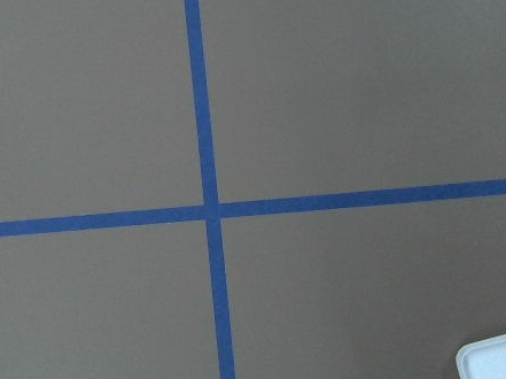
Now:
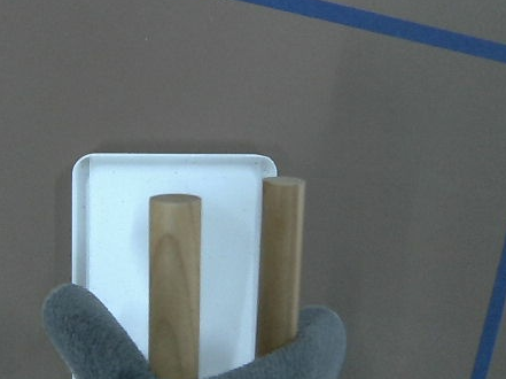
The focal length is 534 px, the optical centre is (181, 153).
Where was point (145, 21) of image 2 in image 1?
[486, 169]
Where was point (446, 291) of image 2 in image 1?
out of view
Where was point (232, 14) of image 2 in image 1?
out of view
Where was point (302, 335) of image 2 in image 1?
out of view
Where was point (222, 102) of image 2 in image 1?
out of view
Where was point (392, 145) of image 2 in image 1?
out of view
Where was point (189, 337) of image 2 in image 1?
out of view
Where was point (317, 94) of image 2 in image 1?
out of view
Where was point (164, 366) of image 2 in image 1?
out of view
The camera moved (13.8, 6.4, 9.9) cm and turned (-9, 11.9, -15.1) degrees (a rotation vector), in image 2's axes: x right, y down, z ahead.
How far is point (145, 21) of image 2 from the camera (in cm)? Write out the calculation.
Same point in image 1: (486, 169)
Lens distortion: small
Corrected for the turn = (486, 169) rotated by (9, -11.9, 15.1) degrees = (351, 146)
Shift in x = 351 - 145 = 206 px
Pixels from centre = 351 - 181 = 170 px
Depth = (focal length · move right - pixels from centre · move ahead) / shift = (534 · 13.8 - 170 · 9.9) / 206 = (7369.2 - 1683) / 206 = 5686.2 / 206 = 27.6 cm
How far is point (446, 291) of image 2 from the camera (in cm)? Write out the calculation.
Same point in image 1: out of view, so can't triangulate
Depth ≈ 31.5 cm
